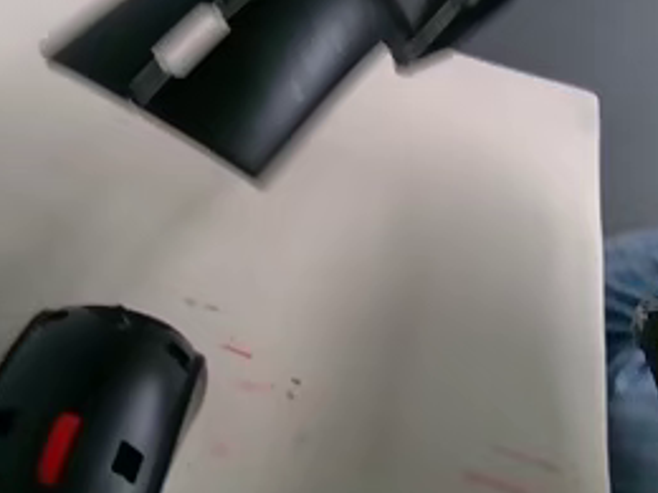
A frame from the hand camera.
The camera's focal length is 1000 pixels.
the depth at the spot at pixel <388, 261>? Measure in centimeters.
45.2
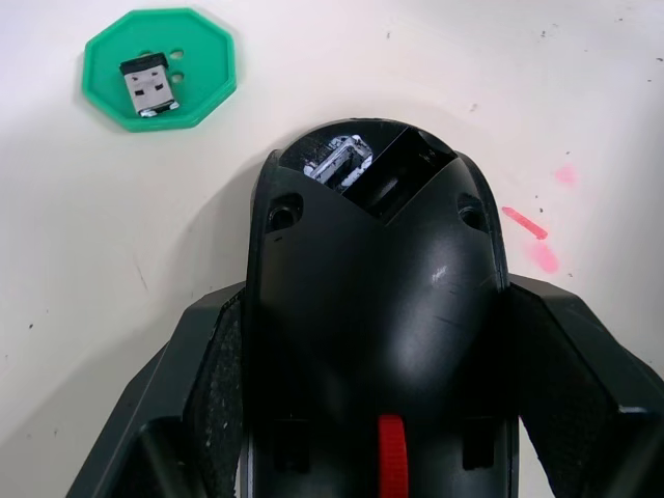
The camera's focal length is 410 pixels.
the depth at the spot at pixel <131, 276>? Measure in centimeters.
10.7
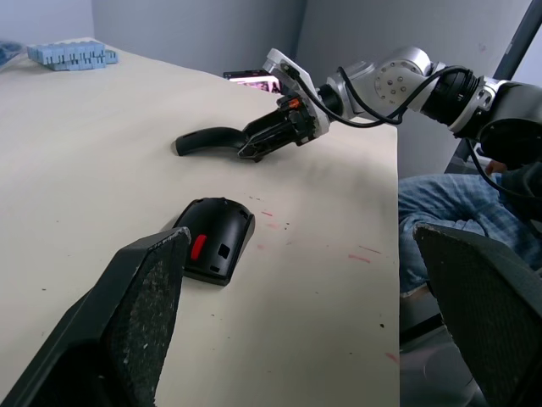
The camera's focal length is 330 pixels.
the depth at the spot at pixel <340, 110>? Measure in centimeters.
42.5
